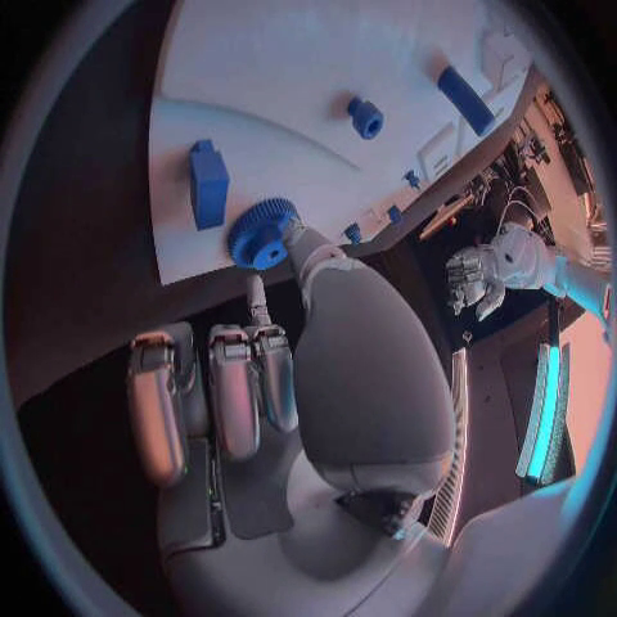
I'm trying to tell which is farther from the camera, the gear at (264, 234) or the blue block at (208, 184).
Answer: gear
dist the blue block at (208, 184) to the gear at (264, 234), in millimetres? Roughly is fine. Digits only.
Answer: 65
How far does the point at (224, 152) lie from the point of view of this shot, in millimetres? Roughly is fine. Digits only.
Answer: 64
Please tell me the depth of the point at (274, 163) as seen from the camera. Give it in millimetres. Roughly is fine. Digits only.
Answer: 84
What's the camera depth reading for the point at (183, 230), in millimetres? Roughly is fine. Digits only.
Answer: 88
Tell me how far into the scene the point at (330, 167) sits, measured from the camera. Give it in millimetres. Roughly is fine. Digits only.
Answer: 107
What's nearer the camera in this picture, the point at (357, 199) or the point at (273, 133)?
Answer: point at (273, 133)
